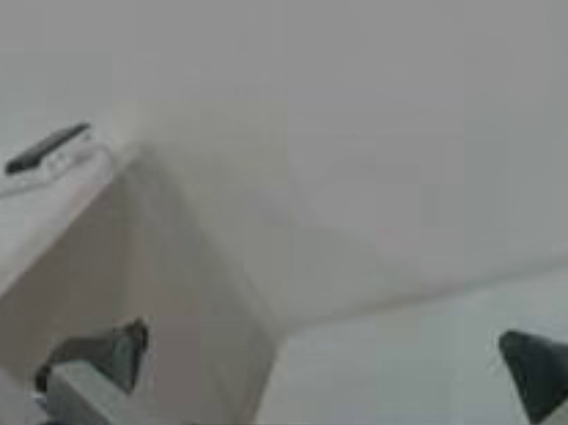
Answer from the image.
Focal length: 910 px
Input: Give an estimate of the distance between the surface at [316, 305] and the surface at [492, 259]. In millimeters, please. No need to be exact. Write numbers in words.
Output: One hundred fifty-five millimetres.
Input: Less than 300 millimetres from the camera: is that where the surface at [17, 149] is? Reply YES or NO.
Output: NO.
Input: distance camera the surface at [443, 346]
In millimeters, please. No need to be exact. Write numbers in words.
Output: Six hundred eighty-six millimetres.
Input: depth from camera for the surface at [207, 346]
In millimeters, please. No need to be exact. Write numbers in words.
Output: Eight hundred twenty-six millimetres.
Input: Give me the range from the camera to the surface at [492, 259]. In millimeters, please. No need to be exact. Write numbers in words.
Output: Seven hundred forty-one millimetres.
